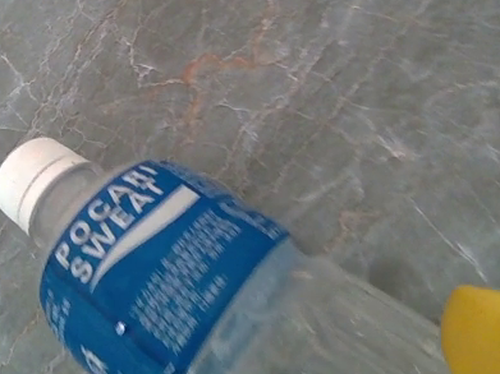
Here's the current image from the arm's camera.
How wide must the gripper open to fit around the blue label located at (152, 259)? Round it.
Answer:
0.04 metres.
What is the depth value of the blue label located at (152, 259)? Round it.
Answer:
0.12 metres.
